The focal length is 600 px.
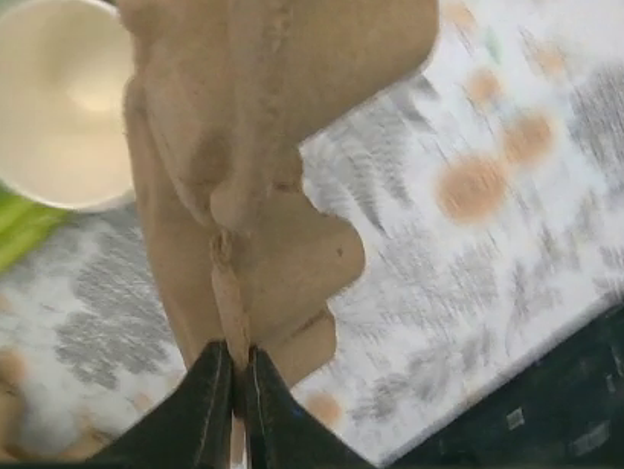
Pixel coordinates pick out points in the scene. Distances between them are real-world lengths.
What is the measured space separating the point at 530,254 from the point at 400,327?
9.1cm

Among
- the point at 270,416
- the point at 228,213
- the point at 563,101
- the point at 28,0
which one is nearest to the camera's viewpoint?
the point at 270,416

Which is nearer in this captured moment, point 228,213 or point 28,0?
point 228,213

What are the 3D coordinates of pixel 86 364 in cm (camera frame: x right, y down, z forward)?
(-15.4, 8.8, 39.0)

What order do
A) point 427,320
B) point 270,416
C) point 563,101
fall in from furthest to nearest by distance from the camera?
1. point 427,320
2. point 563,101
3. point 270,416

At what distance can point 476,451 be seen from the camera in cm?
42.2

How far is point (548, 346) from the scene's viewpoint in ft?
1.318

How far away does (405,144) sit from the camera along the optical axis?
1.194 feet

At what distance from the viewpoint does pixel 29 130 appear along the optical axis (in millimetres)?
256

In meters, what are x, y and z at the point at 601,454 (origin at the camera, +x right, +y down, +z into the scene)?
(0.201, 0.153, 0.425)

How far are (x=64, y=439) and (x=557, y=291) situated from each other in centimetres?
35.0

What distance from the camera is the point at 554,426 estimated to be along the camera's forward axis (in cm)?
41.9

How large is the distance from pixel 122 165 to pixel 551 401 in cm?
32.1

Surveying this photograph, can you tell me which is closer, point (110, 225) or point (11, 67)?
point (11, 67)

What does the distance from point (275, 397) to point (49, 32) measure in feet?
0.645

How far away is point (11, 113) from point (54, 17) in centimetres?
4.7

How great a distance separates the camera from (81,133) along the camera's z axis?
27.2 cm

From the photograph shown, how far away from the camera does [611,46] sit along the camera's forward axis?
1.169 feet

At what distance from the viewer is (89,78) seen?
0.886ft

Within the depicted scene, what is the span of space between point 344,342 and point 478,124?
0.513 feet

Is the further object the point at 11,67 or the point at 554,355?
the point at 554,355

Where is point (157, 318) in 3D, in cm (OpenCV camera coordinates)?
(-10.2, 5.5, 38.5)

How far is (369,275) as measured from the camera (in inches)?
15.10
